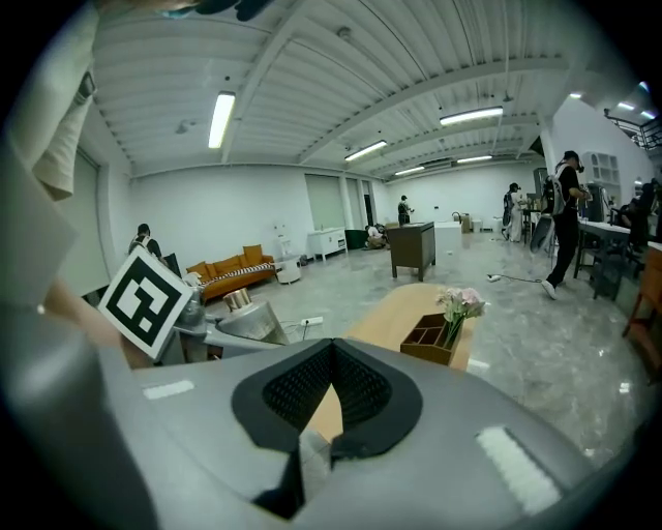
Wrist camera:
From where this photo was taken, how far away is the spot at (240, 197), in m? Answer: 2.963 m
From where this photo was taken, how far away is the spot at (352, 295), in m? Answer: 1.974 m
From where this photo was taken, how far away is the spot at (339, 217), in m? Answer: 4.811 m
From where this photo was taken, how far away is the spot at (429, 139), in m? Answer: 2.581 m
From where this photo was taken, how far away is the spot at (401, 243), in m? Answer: 1.943 m
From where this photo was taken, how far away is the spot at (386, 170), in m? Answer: 4.716 m
